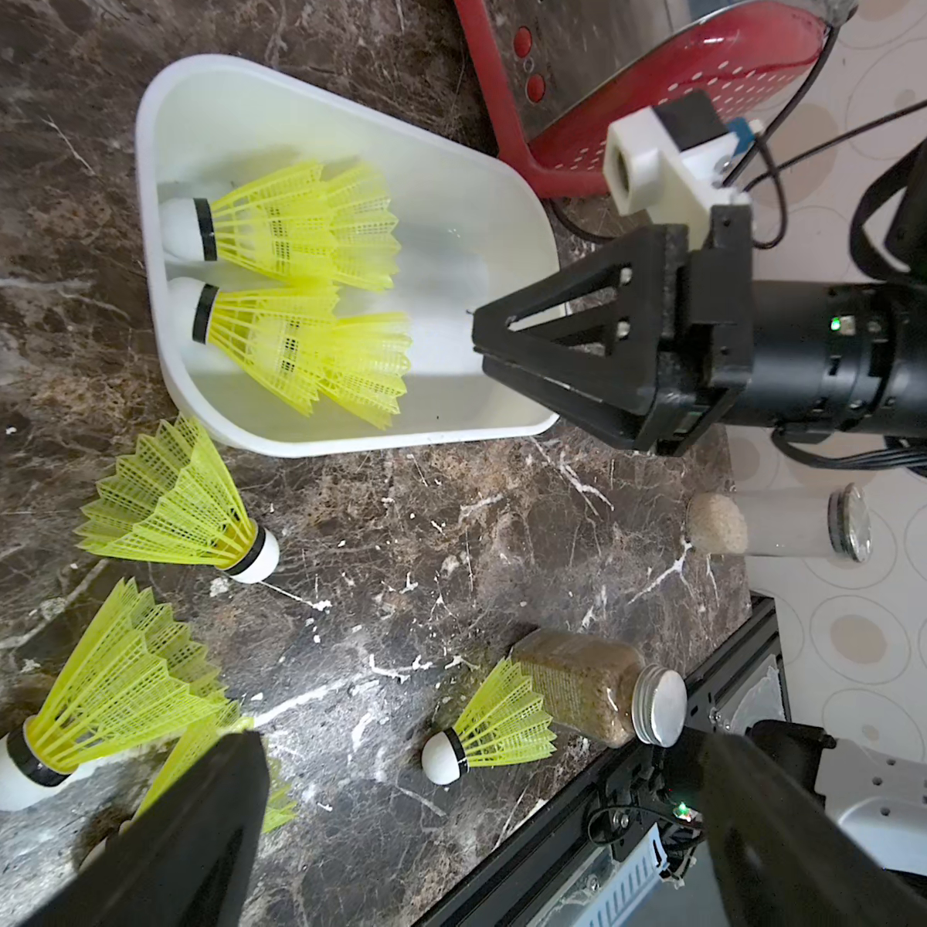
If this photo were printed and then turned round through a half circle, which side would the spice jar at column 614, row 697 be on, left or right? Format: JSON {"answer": "left"}
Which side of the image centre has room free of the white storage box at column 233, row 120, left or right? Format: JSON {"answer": "right"}
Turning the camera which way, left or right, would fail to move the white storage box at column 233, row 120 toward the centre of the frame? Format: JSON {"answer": "right"}
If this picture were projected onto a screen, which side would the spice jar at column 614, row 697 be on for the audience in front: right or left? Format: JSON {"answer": "right"}
